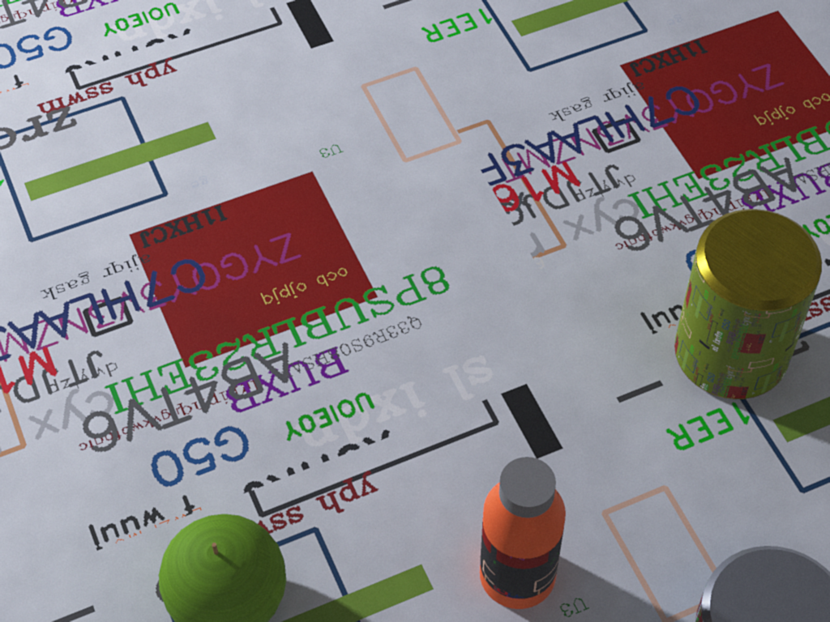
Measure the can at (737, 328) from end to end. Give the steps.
Real size ≈ 12.5 cm
Endpoints: (718, 395), (773, 212)
Size in pixels = √((773 − 718)² + (395 − 212)²) = 191 px
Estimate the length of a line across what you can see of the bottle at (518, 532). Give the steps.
Real size ≈ 4.4 cm
Endpoints: (482, 527), (562, 538)
Size in pixels = √((562 − 482)² + (538 − 527)²) = 81 px
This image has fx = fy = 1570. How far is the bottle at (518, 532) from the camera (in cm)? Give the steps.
Distance from the camera = focal length × real size / size in pixels = 1570 × 4.4 / 81 = 85.3 cm
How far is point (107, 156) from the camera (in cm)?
111.5
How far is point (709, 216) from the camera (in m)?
1.081
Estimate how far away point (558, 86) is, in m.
1.148
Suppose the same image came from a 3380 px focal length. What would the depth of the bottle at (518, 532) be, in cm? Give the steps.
Distance from the camera = focal length × real size / size in pixels = 3380 × 4.4 / 81 = 183.6 cm
